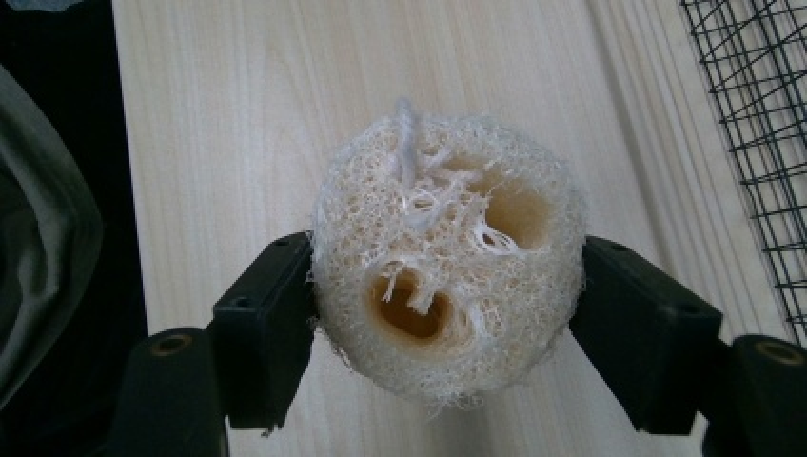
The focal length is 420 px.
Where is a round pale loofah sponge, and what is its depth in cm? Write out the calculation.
Pixel: (450, 218)
Edges: (422, 399), (471, 116)
Apparent size = √((471 - 422)² + (399 - 116)²) = 287 px
Actual size ≈ 5.0 cm
Depth = focal length · actual size / apparent size = 420 · 5.0 / 287 = 7.3 cm
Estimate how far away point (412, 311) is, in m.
0.08
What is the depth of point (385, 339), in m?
0.07
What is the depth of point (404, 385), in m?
0.07
